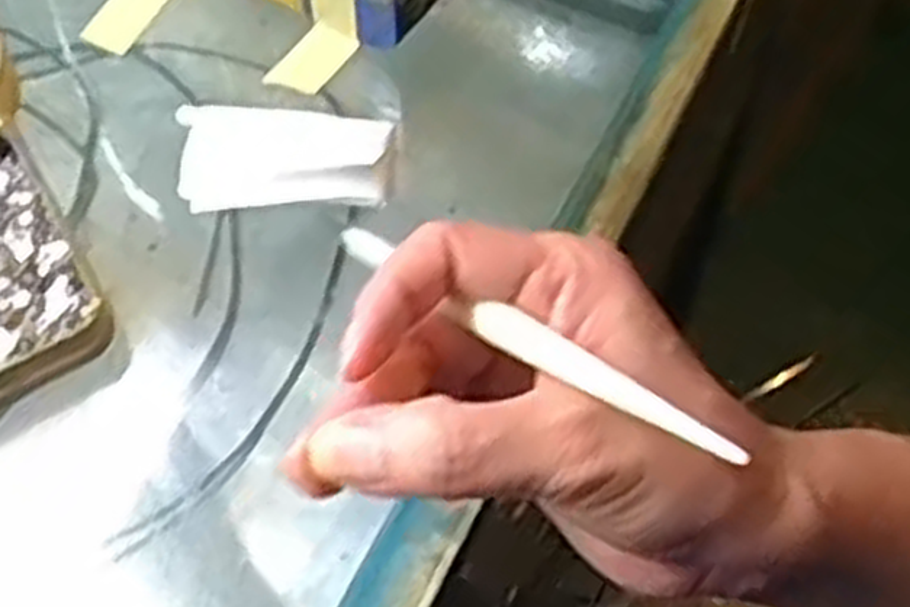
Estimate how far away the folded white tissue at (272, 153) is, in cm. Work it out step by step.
Edge pixels: (180, 160), (392, 160)
Actual size ≈ 7.2 cm
Size in the image = 392 − 180 = 212 px
Focal length ≈ 1140 px
Distance from the camera = focal length × actual size / size in the image = 1140 × 7.2 / 212 = 38.7 cm
